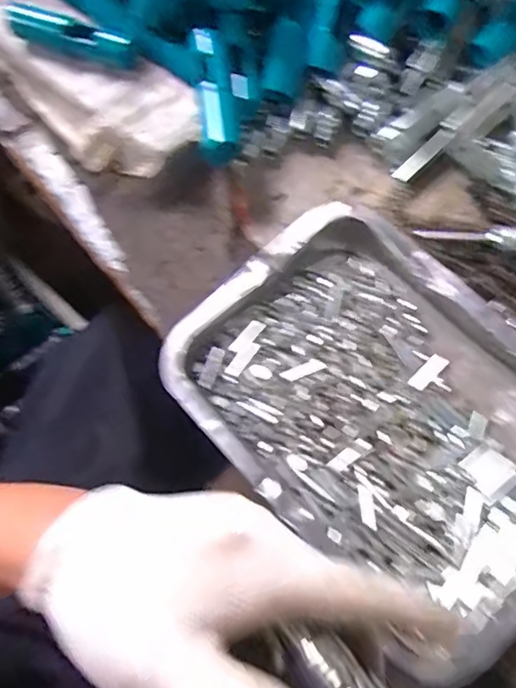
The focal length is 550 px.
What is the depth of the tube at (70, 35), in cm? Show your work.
Opposite edges: (5, 16), (138, 56)
Physical span ~ 12.5 cm
Span in pixels = sqrt((138 - 5)**2 + (56 - 16)**2) = 139 px
Distance from the camera = focal length * physical span / span in pixels = 550 * 12.5 / 139 = 49.5 cm
